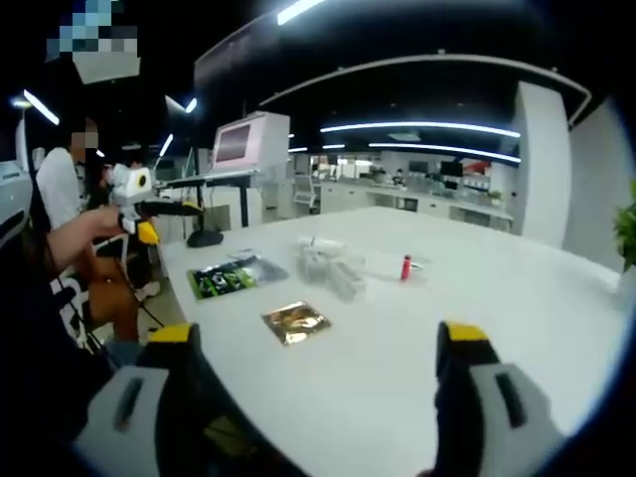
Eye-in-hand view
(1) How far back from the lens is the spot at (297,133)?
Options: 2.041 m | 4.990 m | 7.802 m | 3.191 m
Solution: 4.990 m
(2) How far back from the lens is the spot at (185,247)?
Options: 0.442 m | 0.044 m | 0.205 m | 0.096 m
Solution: 0.442 m
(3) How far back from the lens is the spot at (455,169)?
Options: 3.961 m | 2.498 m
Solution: 3.961 m
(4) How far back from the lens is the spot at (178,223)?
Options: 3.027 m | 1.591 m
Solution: 1.591 m
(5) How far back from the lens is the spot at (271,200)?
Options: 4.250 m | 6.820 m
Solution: 4.250 m
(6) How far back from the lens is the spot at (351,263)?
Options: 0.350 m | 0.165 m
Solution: 0.350 m
